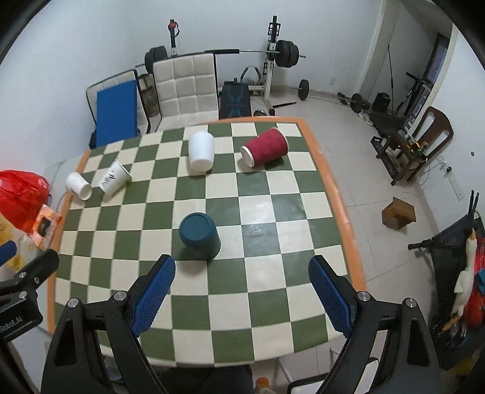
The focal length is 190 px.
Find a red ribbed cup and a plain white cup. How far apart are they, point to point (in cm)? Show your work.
Red ribbed cup: pixel (268, 147), depth ≈ 45.8 cm
Plain white cup: pixel (201, 142), depth ≈ 45.5 cm
Gap in the image plane ≈ 17.4 cm
Depth gap = 45.8 − 45.5 = 0.3 cm
Straight-line distance = √(gap in the image plane² + depth gap²) = √(17.4² + 0.3²) = 17.4 cm
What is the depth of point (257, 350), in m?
0.288
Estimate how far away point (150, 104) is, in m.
1.787
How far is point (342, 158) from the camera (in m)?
1.582
